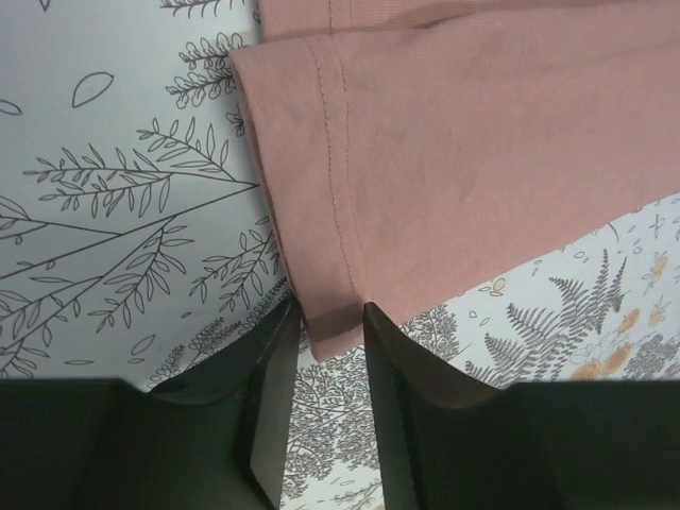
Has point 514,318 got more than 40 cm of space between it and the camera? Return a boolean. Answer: false
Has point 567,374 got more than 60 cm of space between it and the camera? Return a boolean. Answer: false
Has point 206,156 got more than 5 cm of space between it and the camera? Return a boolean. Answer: true
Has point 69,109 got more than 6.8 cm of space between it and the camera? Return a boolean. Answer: true
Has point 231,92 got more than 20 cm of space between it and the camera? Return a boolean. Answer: false
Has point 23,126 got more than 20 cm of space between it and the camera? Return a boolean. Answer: false
